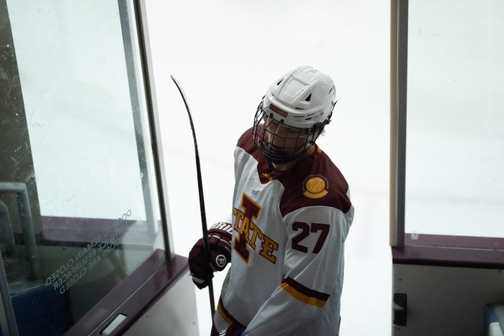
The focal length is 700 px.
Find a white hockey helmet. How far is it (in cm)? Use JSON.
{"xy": [294, 113], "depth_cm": 202.1}
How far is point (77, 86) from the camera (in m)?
2.20
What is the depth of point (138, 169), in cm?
259.3
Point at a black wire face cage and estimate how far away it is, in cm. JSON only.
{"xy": [281, 137], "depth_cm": 209.3}
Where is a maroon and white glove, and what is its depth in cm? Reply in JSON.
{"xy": [216, 257], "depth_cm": 246.2}
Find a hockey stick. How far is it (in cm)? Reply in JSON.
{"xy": [202, 199], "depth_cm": 242.3}
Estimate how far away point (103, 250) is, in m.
2.44
